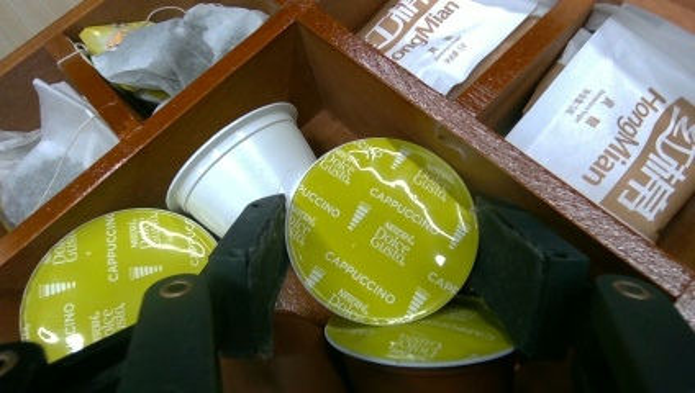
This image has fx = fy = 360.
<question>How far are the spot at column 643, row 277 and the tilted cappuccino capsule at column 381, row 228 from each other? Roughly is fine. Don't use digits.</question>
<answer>two inches</answer>
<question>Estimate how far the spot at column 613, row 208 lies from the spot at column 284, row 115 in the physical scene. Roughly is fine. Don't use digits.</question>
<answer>four inches</answer>
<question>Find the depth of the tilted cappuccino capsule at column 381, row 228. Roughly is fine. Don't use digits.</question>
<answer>four inches</answer>
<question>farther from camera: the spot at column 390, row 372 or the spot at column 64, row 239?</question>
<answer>the spot at column 64, row 239</answer>
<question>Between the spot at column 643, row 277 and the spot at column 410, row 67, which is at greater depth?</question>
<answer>the spot at column 410, row 67</answer>
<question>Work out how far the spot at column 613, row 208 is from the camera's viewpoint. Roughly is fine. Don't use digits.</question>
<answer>four inches</answer>
